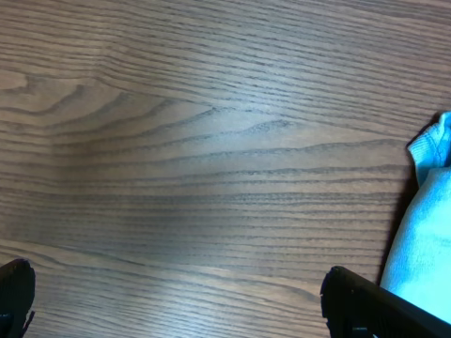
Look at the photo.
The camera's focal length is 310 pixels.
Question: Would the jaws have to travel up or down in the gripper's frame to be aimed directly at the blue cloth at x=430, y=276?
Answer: Down.

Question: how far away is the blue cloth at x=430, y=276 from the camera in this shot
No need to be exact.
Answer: About 21 cm.

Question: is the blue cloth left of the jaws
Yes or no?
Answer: No.

